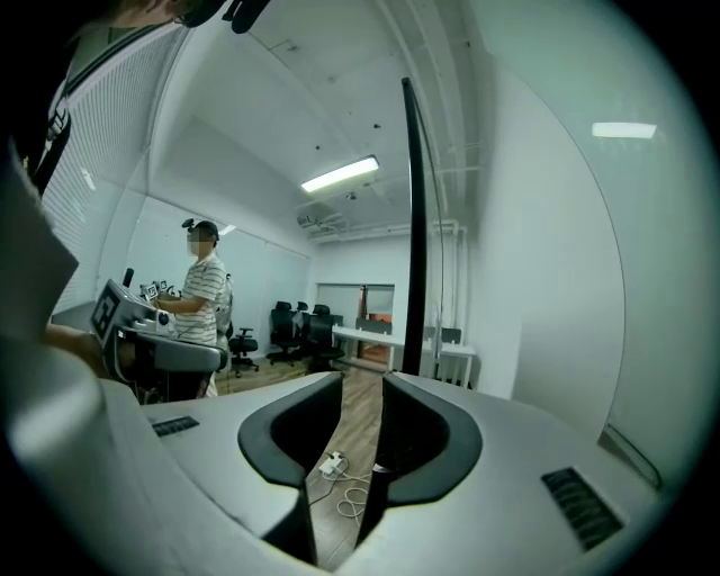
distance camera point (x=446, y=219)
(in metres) about 2.69 meters
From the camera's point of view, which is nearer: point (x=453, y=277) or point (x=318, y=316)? point (x=453, y=277)
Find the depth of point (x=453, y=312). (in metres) about 2.56 meters
